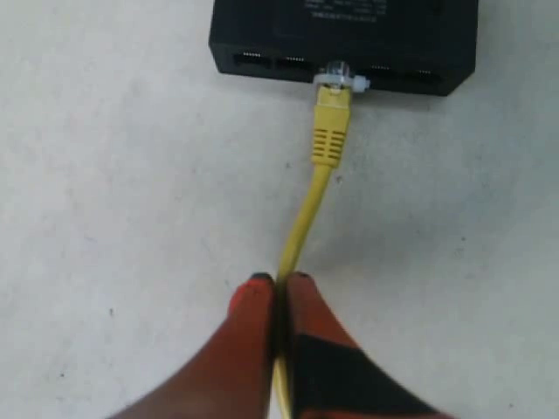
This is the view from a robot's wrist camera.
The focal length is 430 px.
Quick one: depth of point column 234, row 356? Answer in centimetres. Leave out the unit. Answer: 7.6
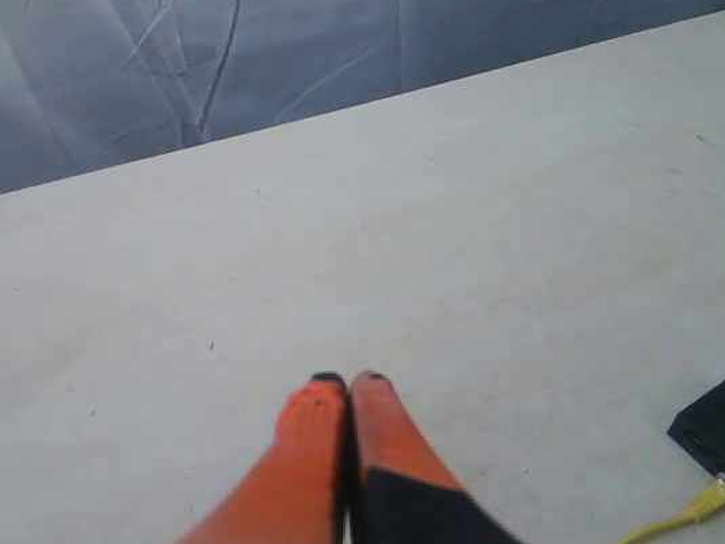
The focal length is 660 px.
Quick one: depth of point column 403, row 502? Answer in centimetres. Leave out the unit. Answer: 7.8
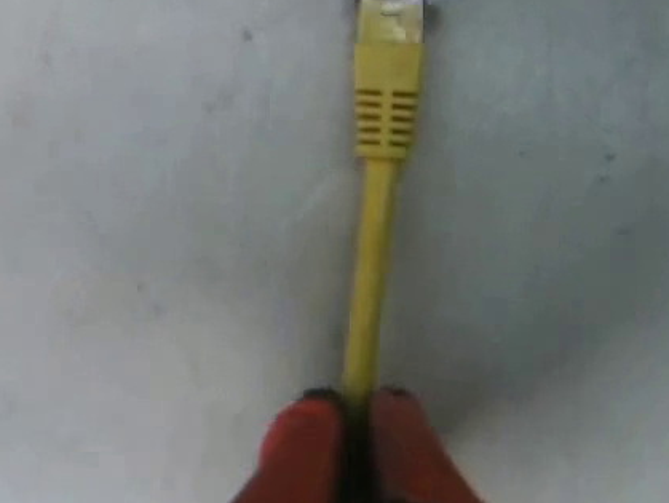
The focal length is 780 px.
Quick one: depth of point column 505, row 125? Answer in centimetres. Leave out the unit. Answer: 12.8
